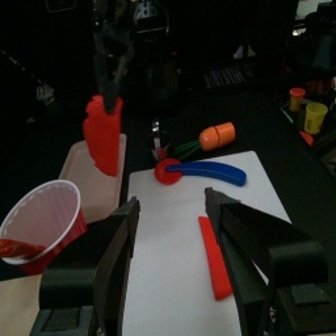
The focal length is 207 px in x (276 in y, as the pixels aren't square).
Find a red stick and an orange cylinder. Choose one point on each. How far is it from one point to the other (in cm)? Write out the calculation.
Red stick: at (214, 257), depth: about 32.8 cm
Orange cylinder: at (214, 134), depth: about 49.9 cm
Gap across the image: about 17.4 cm
Depth gap = 49.9 - 32.8 = 17.1 cm
Total distance = sqrt(gap across the image^2 + depth gap^2) = sqrt(17.4^2 + 17.1^2) = 24.4 cm
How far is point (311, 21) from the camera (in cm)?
76.3
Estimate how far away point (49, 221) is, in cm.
32.5
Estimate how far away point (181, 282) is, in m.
0.325
